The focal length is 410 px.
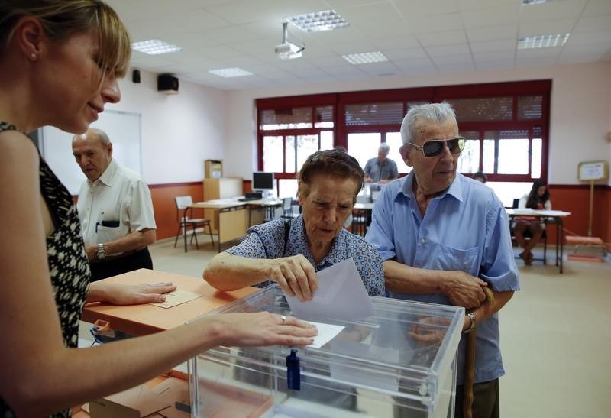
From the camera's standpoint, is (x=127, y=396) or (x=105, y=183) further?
(x=105, y=183)

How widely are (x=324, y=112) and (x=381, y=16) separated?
14.3 ft

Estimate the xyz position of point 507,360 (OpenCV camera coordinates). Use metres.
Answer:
(1.55, 1.16, 3.15)

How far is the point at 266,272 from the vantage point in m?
1.07

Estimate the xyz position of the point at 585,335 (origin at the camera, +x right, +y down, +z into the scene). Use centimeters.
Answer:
(244, 111, 359)

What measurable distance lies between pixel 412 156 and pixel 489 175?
7.19 meters

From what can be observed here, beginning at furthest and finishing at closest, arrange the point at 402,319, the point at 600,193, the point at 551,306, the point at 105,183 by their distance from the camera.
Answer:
the point at 600,193 → the point at 551,306 → the point at 105,183 → the point at 402,319

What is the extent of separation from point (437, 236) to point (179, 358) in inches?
44.6

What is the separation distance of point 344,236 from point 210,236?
765 cm

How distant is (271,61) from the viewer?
286 inches

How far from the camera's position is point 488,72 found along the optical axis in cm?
786

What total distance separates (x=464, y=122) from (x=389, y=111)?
5.11ft

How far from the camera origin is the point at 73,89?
641mm

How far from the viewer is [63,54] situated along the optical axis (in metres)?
0.62

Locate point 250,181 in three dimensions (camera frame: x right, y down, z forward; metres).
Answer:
(-1.33, -0.67, 10.05)

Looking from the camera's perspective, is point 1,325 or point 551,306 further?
point 551,306

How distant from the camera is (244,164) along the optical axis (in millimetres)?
10039

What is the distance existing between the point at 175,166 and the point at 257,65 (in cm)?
271

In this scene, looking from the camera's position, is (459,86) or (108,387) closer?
(108,387)

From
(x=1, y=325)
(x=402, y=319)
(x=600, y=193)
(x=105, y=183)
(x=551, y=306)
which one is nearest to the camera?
(x=1, y=325)

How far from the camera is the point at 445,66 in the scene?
7559mm

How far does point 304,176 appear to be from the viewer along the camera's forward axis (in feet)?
4.64

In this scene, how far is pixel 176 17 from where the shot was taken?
5.02m
